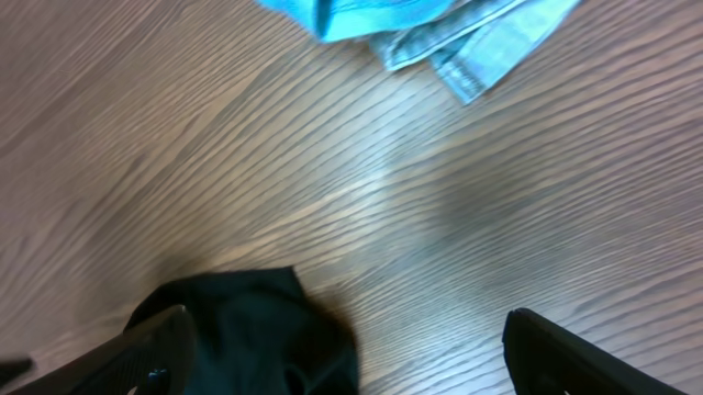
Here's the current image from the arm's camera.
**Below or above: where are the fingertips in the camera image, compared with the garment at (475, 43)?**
below

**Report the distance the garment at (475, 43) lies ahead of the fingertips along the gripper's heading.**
0.181 metres

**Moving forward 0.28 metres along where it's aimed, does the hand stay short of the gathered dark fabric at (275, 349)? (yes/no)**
no

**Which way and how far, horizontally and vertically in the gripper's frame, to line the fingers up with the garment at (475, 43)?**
right 0.082 metres; up 0.066 metres

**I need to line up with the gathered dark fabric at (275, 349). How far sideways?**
left 0.060 metres

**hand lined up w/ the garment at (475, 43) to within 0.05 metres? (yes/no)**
no

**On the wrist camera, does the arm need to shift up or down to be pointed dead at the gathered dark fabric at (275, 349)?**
down

